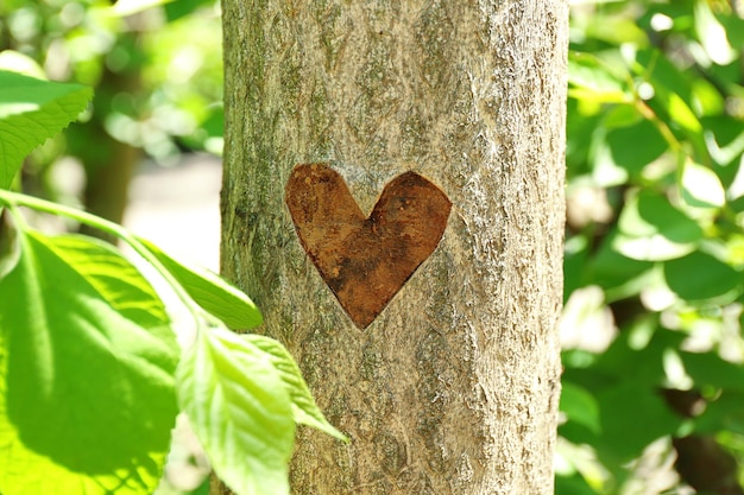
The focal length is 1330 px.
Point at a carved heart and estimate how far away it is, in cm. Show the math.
Position in the image: (364, 239)
Opposite edges: (287, 204), (428, 256)
Apparent span = √((428 - 287)² + (256 - 204)²) = 150 px
Real span ≈ 6.4 cm
Distance from the camera = focal length · real span / apparent span = 1330 · 6.4 / 150 = 56.7 cm
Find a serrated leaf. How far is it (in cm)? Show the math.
Position in the image: (212, 292)
Opposite edges: (138, 239), (259, 324)
Apparent span = √((259 - 138)² + (324 - 239)²) = 148 px
Real span ≈ 5.6 cm
Distance from the camera = focal length · real span / apparent span = 1330 · 5.6 / 148 = 50.3 cm
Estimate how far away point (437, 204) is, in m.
0.56
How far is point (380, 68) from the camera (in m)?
0.55
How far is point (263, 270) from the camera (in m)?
0.59
